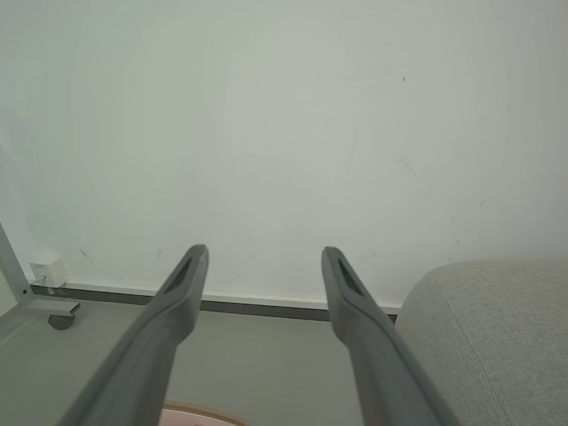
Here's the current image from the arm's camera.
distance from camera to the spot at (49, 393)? 59.7 cm
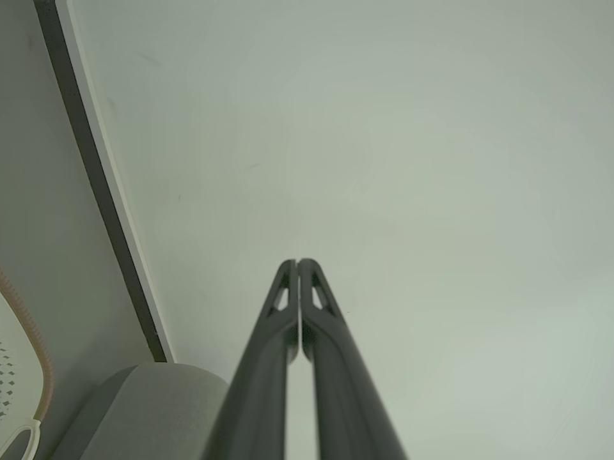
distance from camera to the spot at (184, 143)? 64.0 cm
